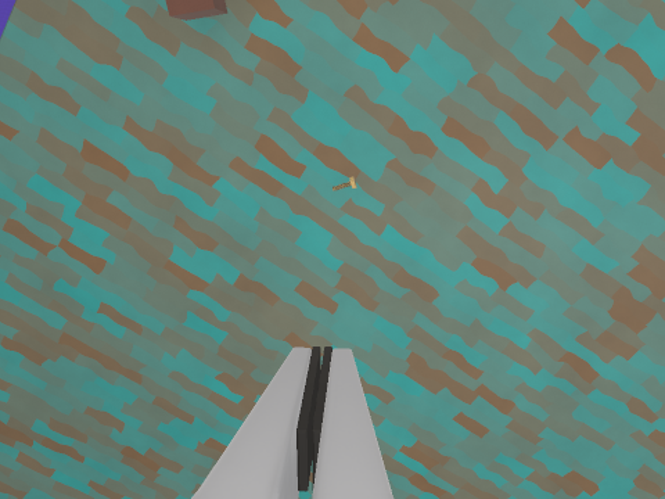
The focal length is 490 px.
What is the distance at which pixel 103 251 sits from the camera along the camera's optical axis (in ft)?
1.447

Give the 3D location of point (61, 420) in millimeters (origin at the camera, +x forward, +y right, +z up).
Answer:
(511, -274, -174)

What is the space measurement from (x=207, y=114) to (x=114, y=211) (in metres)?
0.120

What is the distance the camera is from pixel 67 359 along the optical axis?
484 millimetres

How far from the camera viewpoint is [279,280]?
0.438 meters

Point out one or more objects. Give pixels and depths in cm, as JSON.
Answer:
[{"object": "bolt", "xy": [345, 185], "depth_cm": 39.7}]

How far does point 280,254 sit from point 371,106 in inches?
5.81

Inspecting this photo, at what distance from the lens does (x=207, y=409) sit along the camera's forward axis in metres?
0.494

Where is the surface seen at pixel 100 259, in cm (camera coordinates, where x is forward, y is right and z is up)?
(44.4, -20.5, -0.9)

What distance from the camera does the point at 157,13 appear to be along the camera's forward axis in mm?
369

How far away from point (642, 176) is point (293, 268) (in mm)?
300

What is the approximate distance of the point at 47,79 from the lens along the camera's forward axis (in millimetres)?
392

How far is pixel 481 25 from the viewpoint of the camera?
0.353 m

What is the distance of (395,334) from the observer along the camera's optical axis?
44.9 centimetres
